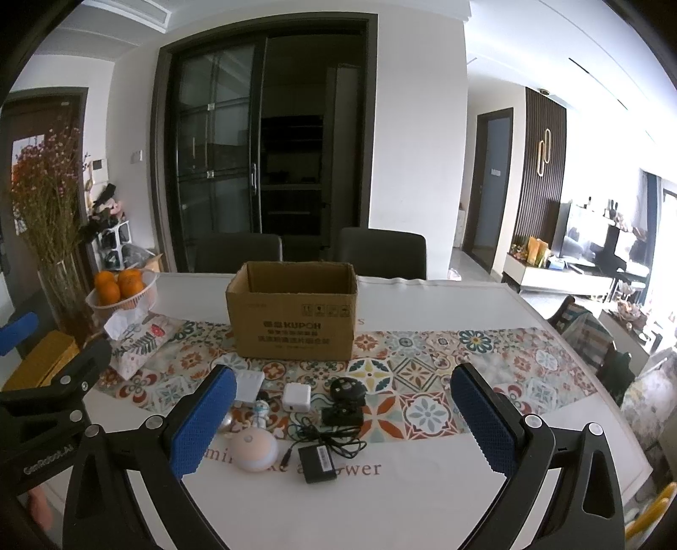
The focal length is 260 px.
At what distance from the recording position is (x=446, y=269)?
5.793ft

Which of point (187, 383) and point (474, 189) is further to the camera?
point (474, 189)

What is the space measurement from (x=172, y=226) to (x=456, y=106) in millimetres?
2188

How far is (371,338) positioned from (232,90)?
1801 mm

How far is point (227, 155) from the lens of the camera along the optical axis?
4.856ft

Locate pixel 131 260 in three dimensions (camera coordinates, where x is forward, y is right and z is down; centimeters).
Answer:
(149.9, -160.4, -23.6)

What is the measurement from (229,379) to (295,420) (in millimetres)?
323

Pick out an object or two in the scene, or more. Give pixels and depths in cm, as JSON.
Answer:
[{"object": "open cardboard box", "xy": [294, 314], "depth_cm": 44.0}]

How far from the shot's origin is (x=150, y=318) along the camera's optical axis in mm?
478

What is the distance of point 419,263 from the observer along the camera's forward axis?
1.000m

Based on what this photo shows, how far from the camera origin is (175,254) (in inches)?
69.64

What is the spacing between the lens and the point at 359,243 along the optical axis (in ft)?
3.334

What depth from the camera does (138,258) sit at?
4.955 ft

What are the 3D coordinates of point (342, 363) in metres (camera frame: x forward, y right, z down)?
(0.502, 0.001, 0.142)

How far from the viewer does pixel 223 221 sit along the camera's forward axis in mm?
1706

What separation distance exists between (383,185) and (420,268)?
2.435ft

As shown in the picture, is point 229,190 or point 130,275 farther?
point 229,190

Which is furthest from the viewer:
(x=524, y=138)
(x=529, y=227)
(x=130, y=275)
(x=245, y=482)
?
(x=529, y=227)
